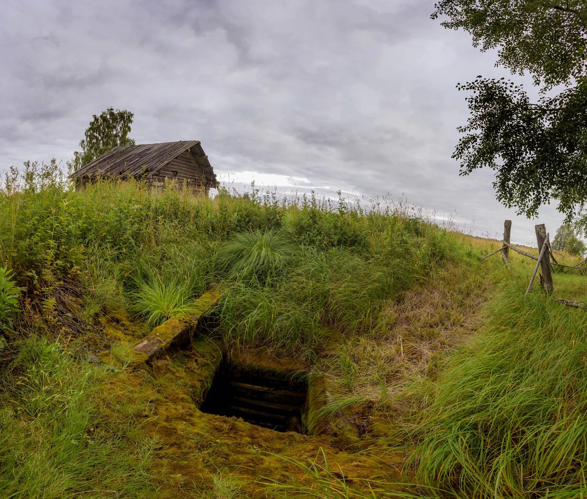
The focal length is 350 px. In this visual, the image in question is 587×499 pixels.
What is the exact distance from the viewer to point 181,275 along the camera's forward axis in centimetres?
555

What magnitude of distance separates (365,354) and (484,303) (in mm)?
2797

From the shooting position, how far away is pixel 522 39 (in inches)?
410

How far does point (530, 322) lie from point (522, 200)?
5299 mm

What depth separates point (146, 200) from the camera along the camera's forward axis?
749 centimetres

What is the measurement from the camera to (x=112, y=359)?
11.6ft

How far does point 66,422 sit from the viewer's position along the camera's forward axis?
2.51 meters

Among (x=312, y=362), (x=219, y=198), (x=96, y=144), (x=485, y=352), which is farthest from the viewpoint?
(x=96, y=144)

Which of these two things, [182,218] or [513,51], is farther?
[513,51]

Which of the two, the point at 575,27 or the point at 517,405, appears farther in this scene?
the point at 575,27

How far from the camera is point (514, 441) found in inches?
96.4

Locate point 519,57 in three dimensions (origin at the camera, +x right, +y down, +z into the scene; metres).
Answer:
(7.09, -6.01, 10.86)

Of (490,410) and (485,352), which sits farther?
(485,352)

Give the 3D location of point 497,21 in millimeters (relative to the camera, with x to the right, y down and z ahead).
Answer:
(5927, -6612, 10062)

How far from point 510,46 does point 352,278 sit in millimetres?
10166

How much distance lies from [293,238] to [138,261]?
320 centimetres

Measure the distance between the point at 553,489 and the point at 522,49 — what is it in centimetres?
1258

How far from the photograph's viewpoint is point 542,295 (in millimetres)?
5250

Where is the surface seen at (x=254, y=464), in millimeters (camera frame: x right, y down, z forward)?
(-285, 1571, 2527)

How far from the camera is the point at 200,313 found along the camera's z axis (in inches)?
191

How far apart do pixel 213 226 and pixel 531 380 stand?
6.11m

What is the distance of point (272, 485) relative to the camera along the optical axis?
2.19 m

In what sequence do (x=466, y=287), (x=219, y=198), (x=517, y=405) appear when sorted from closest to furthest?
(x=517, y=405)
(x=466, y=287)
(x=219, y=198)
